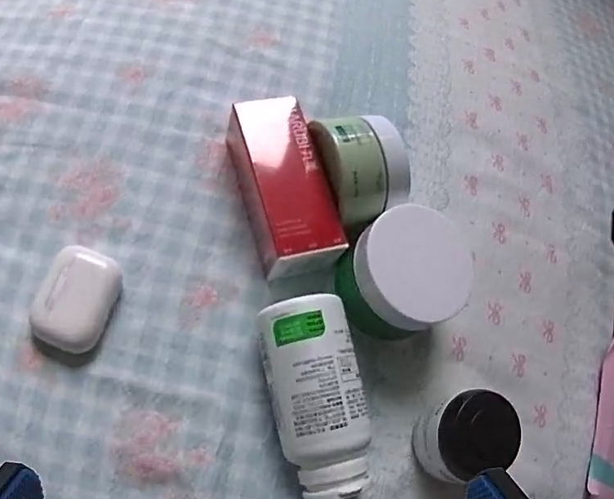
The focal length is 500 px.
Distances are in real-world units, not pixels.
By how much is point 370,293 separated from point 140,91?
0.219 meters

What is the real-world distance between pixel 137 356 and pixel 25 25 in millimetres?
300

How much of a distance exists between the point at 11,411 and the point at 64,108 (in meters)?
0.214

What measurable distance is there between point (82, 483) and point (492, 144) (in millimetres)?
389

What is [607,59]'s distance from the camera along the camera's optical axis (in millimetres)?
500

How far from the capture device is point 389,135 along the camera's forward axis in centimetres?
30.1

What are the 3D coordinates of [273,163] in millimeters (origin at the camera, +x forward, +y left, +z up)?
(301, 19, 52)

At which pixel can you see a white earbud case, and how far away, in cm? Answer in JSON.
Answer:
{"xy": [77, 299], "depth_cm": 27.1}

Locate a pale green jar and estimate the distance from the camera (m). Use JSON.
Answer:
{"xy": [362, 164], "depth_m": 0.290}

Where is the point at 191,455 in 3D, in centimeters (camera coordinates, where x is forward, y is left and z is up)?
(26.5, 6.5, -11.6)

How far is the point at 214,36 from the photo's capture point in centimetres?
37.7

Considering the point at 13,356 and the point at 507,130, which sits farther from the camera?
the point at 507,130

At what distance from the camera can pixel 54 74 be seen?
337mm

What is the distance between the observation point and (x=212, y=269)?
0.310 meters

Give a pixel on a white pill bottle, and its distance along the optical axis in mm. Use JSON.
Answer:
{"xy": [315, 395], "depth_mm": 256}

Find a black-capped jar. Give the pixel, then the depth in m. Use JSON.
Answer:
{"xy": [470, 436], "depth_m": 0.267}

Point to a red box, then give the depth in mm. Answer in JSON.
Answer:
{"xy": [285, 187], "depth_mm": 297}

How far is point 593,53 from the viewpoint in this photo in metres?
0.496

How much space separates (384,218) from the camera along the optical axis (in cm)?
28.5

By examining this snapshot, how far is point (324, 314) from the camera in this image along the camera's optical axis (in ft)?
0.877

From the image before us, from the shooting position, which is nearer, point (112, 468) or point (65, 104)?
point (112, 468)

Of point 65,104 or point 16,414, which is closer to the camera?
point 16,414

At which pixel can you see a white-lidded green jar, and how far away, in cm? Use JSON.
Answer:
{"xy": [407, 273], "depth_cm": 27.8}
